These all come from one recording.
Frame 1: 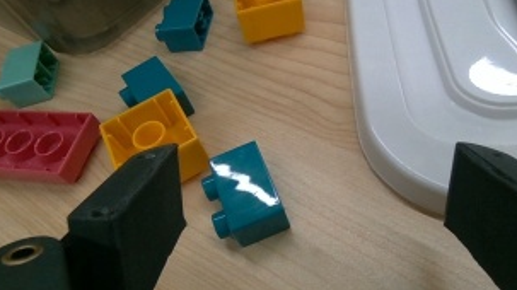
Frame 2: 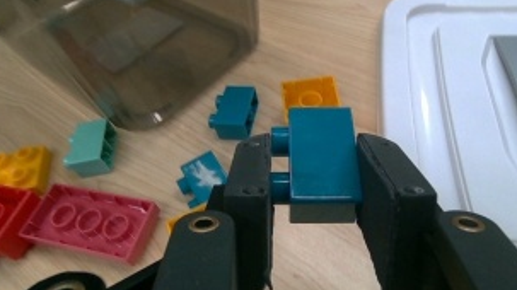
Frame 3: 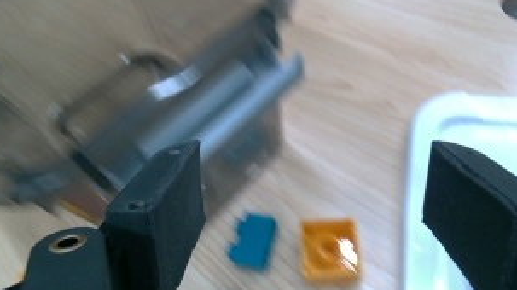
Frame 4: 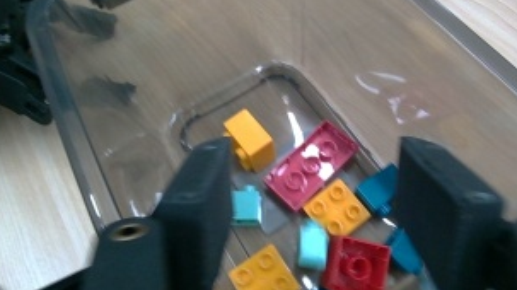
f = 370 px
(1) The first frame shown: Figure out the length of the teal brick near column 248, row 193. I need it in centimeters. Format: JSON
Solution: {"estimate_cm": 3.4}
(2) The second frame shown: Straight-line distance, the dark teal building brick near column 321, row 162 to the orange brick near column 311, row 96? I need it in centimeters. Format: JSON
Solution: {"estimate_cm": 11.8}
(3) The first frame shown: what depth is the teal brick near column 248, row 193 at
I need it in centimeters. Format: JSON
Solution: {"estimate_cm": 12.8}
